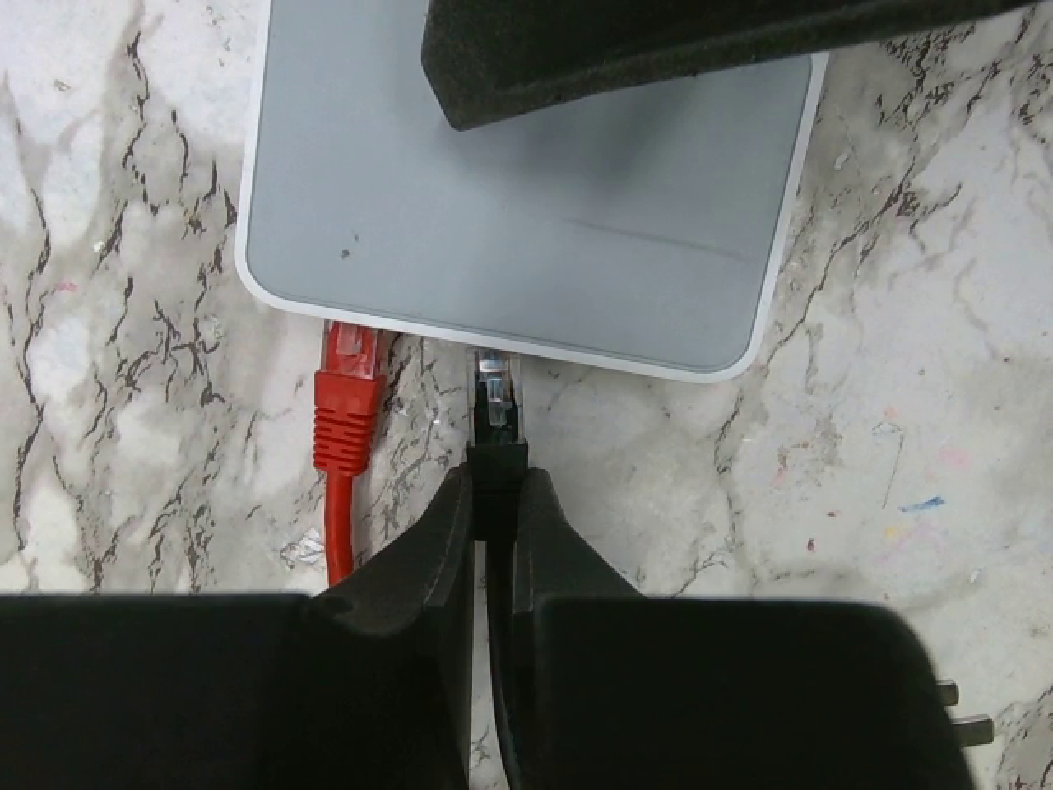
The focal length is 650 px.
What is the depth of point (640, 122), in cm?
11.8
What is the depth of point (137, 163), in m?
0.141
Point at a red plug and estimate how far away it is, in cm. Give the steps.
Position in the image: (349, 382)
Edge pixels: (315, 449), (368, 458)
Apparent span = √((368 - 315)² + (458 - 449)²) = 54 px
True span ≈ 1.2 cm
Distance from the camera = focal length × true span / apparent span = 650 × 1.2 / 54 = 14.4 cm
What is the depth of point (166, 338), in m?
0.148
